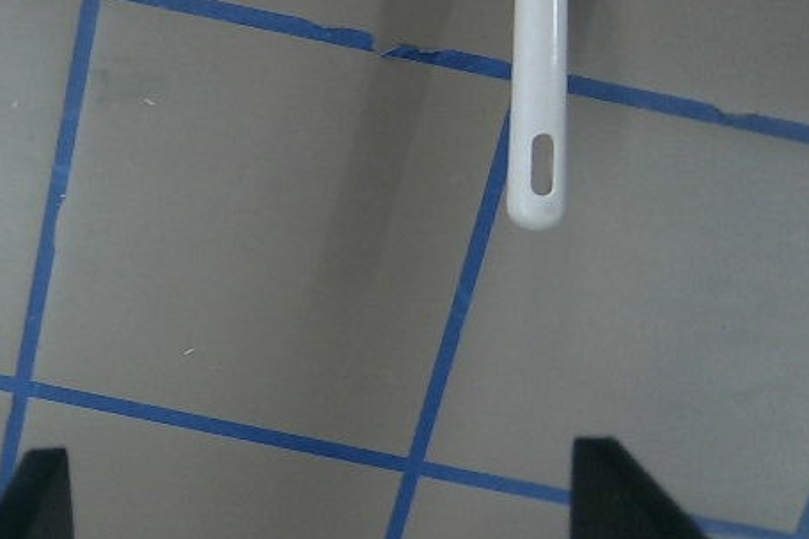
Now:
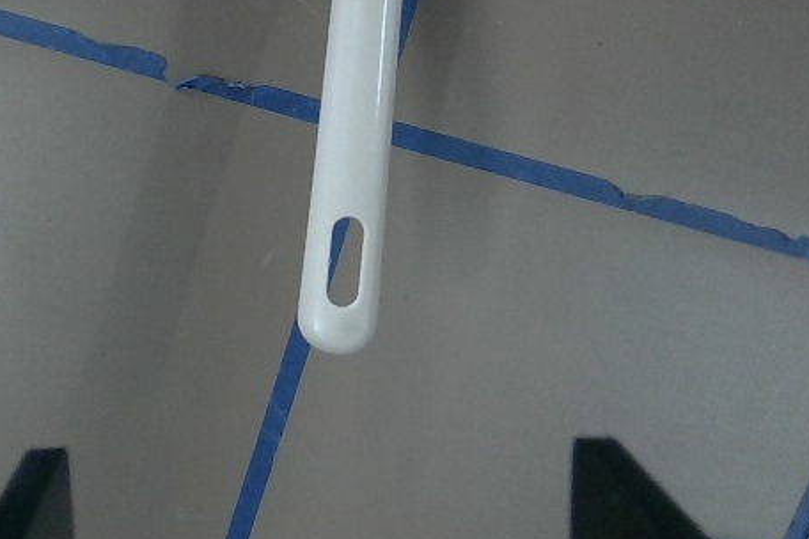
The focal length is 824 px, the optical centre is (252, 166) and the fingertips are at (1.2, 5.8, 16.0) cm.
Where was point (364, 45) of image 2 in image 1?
[543, 14]
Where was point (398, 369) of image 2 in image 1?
[554, 256]
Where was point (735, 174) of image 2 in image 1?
[808, 94]
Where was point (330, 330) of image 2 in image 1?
[534, 212]
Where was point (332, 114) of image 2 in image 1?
[524, 63]
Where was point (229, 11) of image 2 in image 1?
out of view
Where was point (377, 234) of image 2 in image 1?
[563, 144]
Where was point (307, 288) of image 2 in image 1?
[515, 184]
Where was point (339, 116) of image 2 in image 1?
[530, 64]
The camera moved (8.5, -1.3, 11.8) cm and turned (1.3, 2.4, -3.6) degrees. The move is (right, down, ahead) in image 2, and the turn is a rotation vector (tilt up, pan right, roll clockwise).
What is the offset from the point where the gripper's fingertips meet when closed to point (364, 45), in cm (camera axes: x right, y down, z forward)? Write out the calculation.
In image 1: (543, 14)
Lens distortion: small
Corrected for the turn = (543, 14) rotated by (-1.3, -2.4, 3.6) degrees = (512, 52)
Shift in x = 512 - 364 = 148 px
Pixels from centre = 512 - 252 = 260 px
Depth = (focal length × move right - pixels from centre × move ahead) / shift = (824 × 8.5 - 260 × 11.8) / 148 = (7004 - 3068) / 148 = 3936 / 148 = 26.6 cm
Right of the camera = (x - centre x) × depth / focal length = (364 - 252) × 26.6 / 824 = 3.6 cm
Down from the camera = (y - centre y) × depth / focal length = (45 - 166) × 26.6 / 824 = -3.9 cm
Offset = (right, down, depth) - fingertips = (3.6, -3.9, 26.6) - (1.2, 5.8, 16.0) = (2.4, -9.7, 10.6) cm
Between the fingers? no
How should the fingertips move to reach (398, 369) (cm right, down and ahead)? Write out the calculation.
In image 1: (554, 256)
Lens distortion: small
Corrected for the turn = (554, 256) rotated by (-1.3, -2.4, 3.6) degrees = (510, 291)
Shift in x = 510 - 398 = 112 px
Pixels from centre = 510 - 252 = 258 px
Depth = (focal length × move right - pixels from centre × move ahead) / shift = (824 × 8.5 - 258 × 11.8) / 112 = (7004 - 3044.4) / 112 = 3959.6 / 112 = 35.4 cm
Right of the camera = (x - centre x) × depth / focal length = (398 - 252) × 35.4 / 824 = 6.3 cm
Down from the camera = (y - centre y) × depth / focal length = (369 - 166) × 35.4 / 824 = 8.7 cm
Offset = (right, down, depth) - fingertips = (6.3, 8.7, 35.4) - (1.2, 5.8, 16.0) = (5.1, 2.9, 19.4) cm
Between the fingers? no
